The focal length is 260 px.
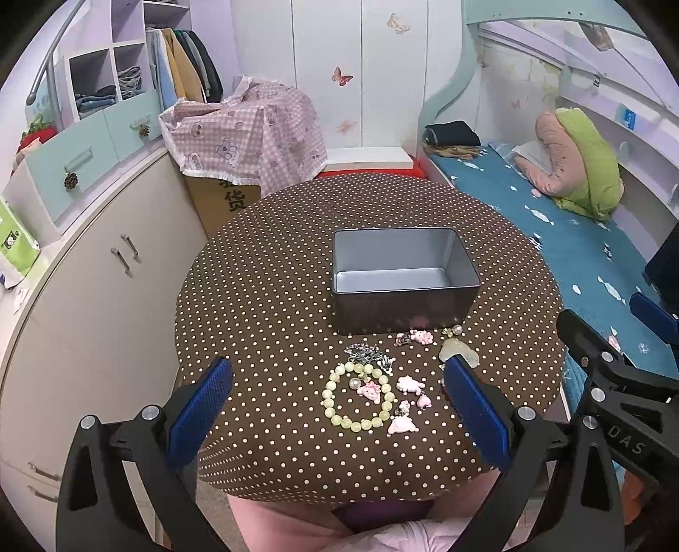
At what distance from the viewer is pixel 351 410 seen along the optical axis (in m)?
0.224

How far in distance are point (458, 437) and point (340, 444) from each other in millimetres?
109

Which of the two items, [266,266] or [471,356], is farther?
[266,266]

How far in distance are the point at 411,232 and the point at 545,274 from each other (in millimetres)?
246

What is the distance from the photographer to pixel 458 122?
1316 mm

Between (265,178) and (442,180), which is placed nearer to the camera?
(265,178)

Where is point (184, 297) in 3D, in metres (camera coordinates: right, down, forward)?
(-0.223, 0.018, 0.327)

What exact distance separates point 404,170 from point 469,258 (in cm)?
133.3

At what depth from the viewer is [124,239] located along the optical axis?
2.086ft

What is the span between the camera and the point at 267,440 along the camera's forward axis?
20.4 cm

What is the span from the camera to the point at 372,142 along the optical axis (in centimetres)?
158.3

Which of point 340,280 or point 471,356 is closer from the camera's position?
point 471,356

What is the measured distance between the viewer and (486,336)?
264mm

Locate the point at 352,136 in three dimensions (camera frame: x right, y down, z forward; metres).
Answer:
(0.080, -0.984, 1.548)

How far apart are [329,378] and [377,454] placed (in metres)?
0.089

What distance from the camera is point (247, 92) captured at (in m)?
1.152

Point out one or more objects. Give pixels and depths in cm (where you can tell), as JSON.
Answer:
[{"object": "green bead bracelet", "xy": [359, 399]}, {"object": "empty tin box", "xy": [403, 276], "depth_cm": 32.9}, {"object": "desk", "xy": [263, 297], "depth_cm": 32.2}]

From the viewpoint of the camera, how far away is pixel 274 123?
2.830 feet
